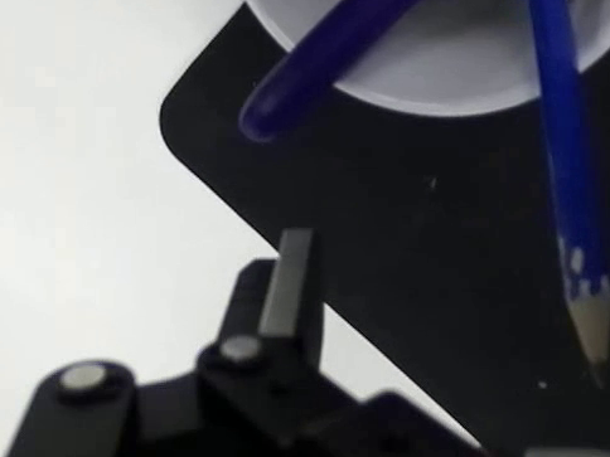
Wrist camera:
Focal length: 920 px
measured distance the surface at <140, 341> to the blue pencil @ <553, 44> (mm): 280
depth order the purple pen @ <373, 3> vs the surface at <140, 341> - farther: surface at <140, 341>
the blue pencil @ <553, 44> observed depth (mm): 163
depth to the surface at <226, 220> (mm): 356
the surface at <460, 404> distance from viewpoint (mm): 354
estimated depth of the surface at <372, 434> (mm): 94
the surface at <362, 32> observed depth (mm): 181
farther target (the surface at <127, 18>, the surface at <120, 251>): surface at <120, 251>
